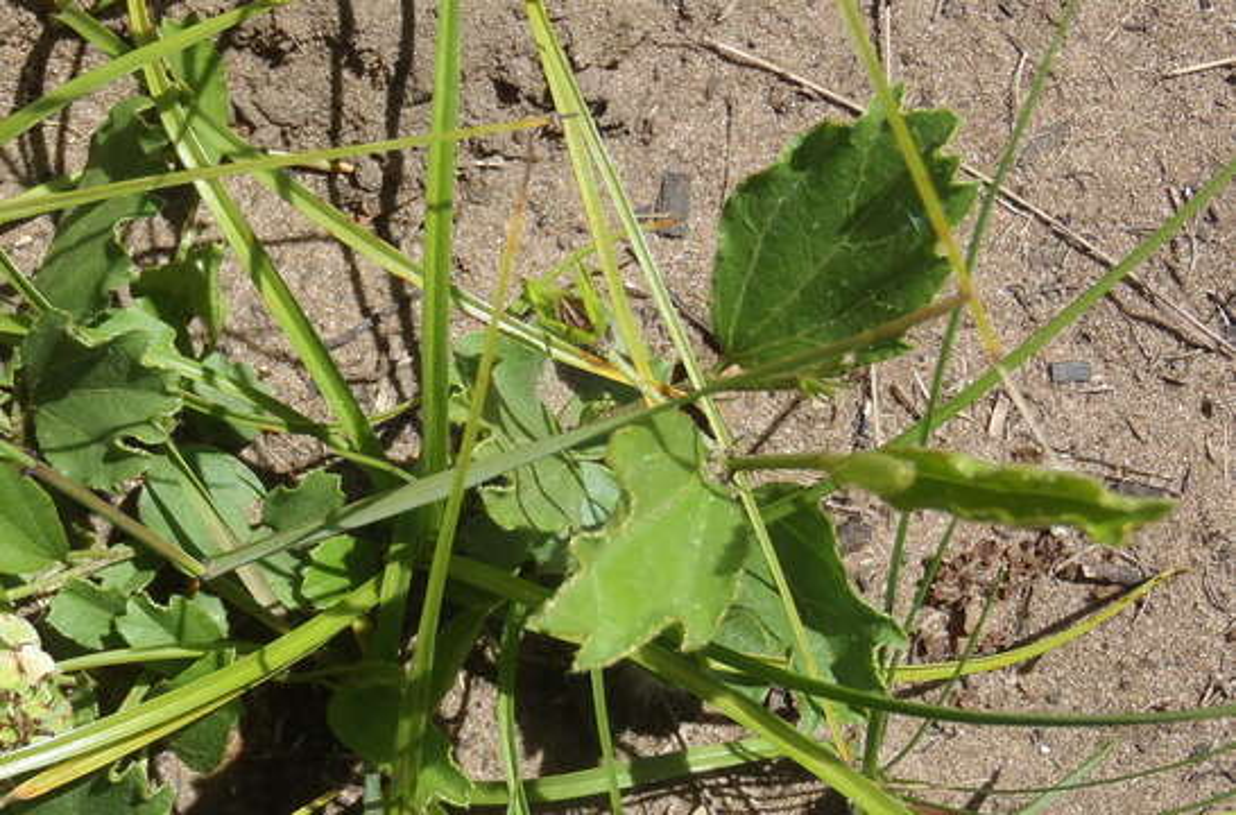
**real length of the heart-shaped leaf located at 831,241? In centimetres, please. Leave out the unit.**
5

**Test: the heart-shaped leaf located at 831,241 width greater than 2 cm? Reply YES or NO.**
YES

**What's the biggest dimension of the large green leaf located at 997,490? In centimetres, please. Leave out the unit.**
5

